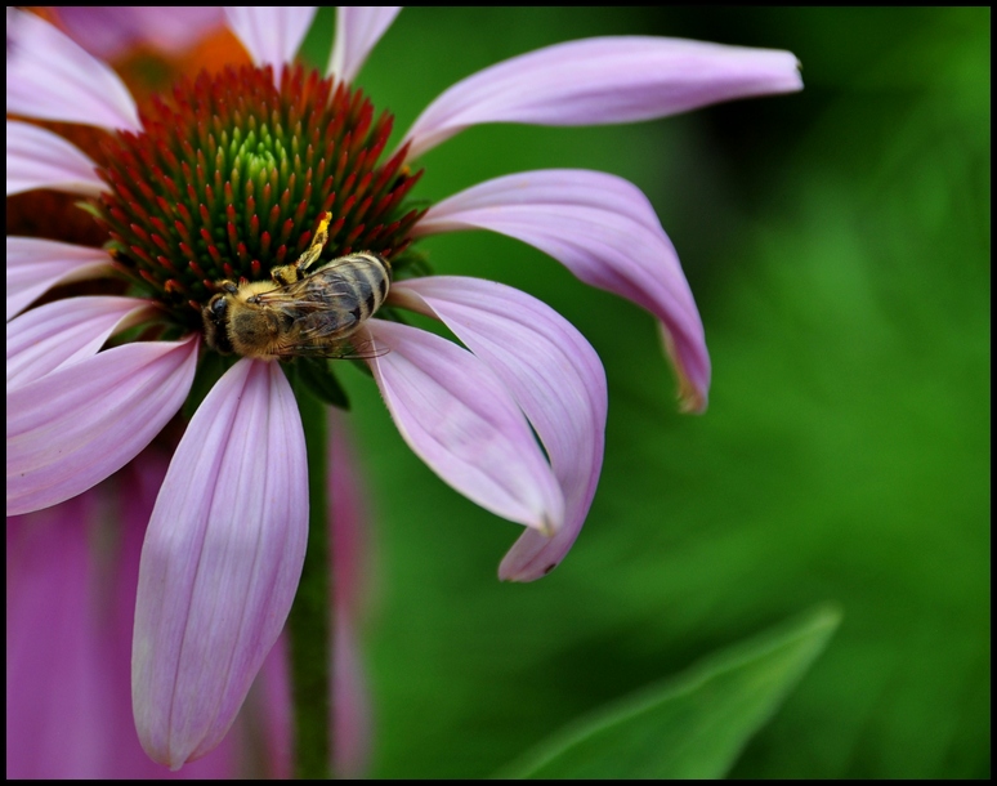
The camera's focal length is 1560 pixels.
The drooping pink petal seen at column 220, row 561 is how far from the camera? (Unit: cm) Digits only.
10.4
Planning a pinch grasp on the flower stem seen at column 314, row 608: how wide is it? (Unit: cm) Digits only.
0.3
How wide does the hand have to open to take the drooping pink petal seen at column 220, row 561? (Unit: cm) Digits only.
1.0
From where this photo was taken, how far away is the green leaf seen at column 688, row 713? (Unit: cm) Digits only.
13.0
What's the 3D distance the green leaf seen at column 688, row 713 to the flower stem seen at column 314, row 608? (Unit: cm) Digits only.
3.3
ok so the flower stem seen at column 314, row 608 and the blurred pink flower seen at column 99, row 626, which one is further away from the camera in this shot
blurred pink flower
